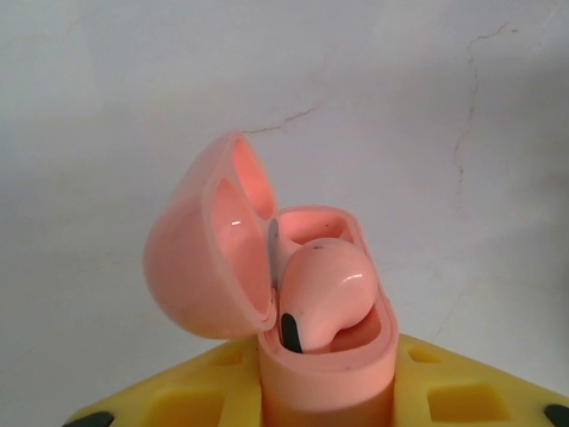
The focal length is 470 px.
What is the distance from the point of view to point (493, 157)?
0.319 meters

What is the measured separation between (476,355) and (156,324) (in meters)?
0.164

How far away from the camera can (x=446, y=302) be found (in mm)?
257

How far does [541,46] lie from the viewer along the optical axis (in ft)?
1.308

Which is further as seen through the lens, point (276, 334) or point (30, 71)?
point (30, 71)

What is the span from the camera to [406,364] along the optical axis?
0.076 meters

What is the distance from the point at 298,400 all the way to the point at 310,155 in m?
0.236

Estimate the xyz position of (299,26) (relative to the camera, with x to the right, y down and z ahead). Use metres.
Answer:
(0.012, -0.147, 0.360)

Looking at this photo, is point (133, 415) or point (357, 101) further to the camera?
point (357, 101)

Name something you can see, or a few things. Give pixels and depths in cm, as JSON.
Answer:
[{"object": "salmon-pink charging case", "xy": [326, 377], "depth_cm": 6.6}]

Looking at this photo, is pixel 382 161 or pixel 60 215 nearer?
pixel 60 215

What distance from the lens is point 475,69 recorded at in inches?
14.45

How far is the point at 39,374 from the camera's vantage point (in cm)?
21.3

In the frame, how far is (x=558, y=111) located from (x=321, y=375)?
37.7 centimetres

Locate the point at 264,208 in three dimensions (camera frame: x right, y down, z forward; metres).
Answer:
(-0.004, -0.001, 0.092)

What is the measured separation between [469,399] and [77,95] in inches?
11.40

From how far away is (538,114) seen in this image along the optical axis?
0.351 meters

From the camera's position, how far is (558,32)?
0.416m
